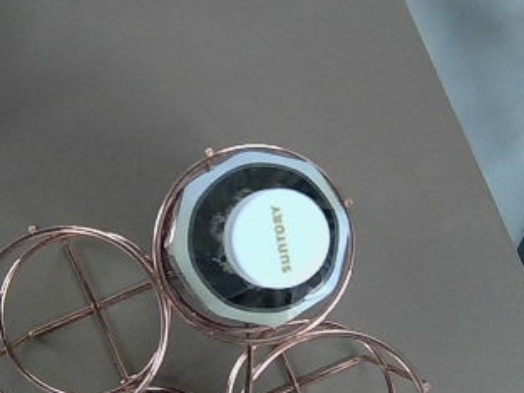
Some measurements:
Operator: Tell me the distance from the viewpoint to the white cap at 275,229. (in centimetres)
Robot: 26.7 cm
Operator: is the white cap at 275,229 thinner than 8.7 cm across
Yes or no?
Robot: Yes
